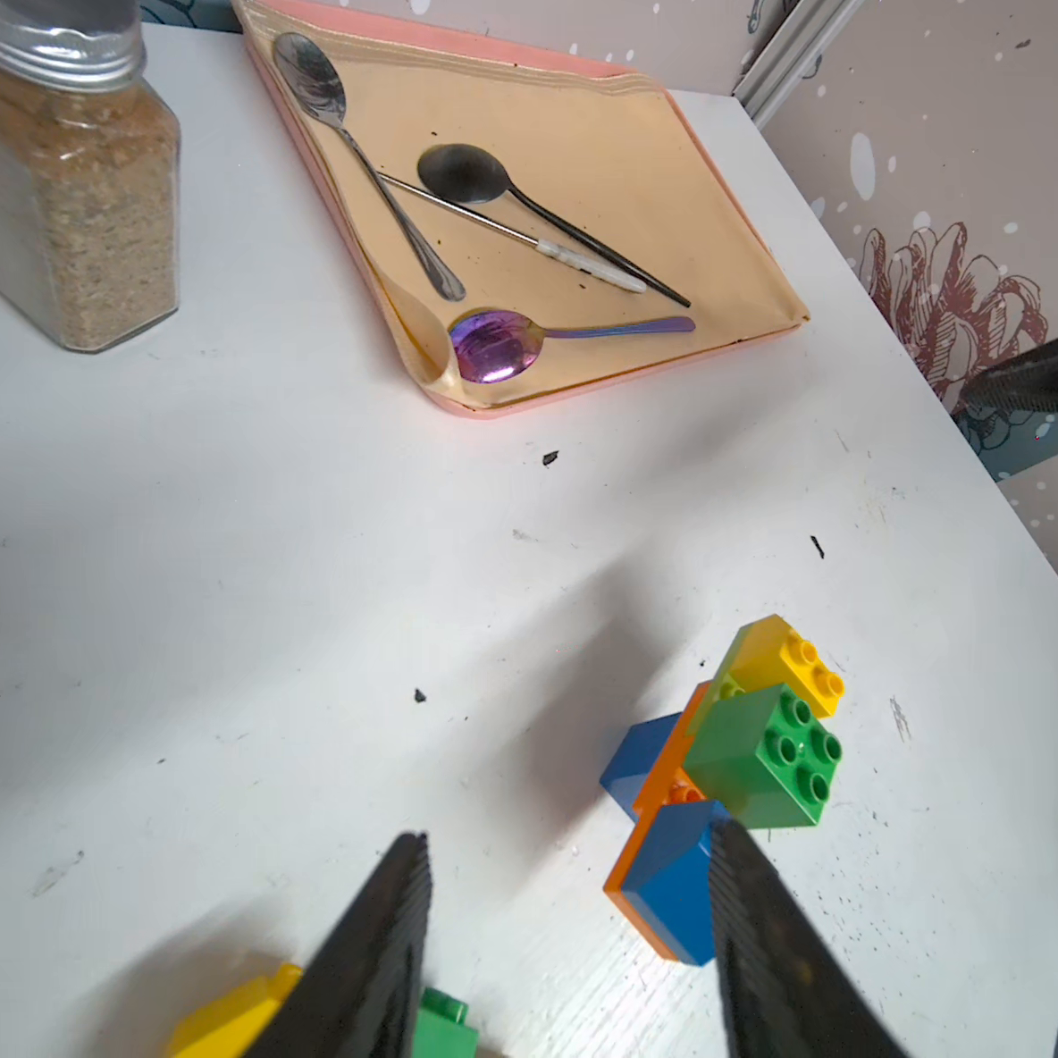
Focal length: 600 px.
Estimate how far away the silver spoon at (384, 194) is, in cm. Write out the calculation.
Actual size ≈ 16.2 cm
Edges: (284, 33), (449, 299)
Size in pixels = √((449 - 284)² + (299 - 33)²) = 313 px
Distance = focal length · actual size / size in pixels = 600 · 16.2 / 313 = 31.1 cm
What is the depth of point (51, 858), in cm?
17.5
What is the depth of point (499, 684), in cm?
26.5
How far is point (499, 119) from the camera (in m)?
0.422
